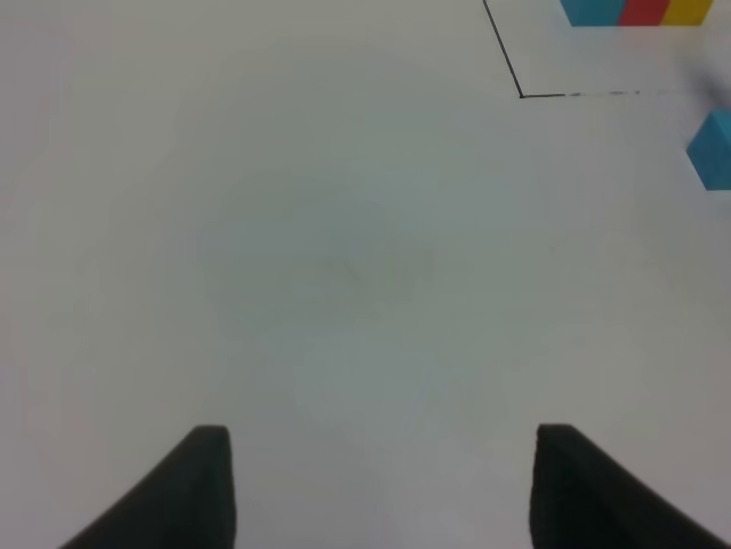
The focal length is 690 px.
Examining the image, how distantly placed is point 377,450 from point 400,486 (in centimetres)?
2.2

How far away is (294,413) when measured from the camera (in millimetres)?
378

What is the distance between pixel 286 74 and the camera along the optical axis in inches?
21.33

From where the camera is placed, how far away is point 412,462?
14.45 inches

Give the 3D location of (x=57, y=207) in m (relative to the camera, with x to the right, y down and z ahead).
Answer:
(-0.196, -0.040, 0.447)

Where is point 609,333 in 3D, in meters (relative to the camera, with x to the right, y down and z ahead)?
(0.149, 0.038, 0.425)

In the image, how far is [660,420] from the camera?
0.393 meters

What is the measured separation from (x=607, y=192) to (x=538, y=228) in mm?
66

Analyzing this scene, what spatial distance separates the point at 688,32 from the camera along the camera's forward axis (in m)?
0.618

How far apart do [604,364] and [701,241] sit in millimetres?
131

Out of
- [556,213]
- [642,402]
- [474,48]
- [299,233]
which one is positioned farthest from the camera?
[474,48]

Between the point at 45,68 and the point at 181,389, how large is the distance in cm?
29.4

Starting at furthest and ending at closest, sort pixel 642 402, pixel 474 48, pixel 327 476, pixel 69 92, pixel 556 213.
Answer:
pixel 474 48 → pixel 69 92 → pixel 556 213 → pixel 642 402 → pixel 327 476

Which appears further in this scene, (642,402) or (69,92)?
(69,92)

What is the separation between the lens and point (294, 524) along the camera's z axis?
0.344m

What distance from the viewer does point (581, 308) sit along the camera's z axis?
0.435 metres

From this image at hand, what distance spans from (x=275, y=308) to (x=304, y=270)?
1.29 inches

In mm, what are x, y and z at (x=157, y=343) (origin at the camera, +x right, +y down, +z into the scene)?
(-118, 41, 396)

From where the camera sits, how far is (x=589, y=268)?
1.490 feet

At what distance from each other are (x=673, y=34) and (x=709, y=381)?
346 mm

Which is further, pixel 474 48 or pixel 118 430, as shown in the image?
pixel 474 48

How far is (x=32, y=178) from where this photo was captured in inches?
18.10

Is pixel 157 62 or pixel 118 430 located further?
pixel 157 62
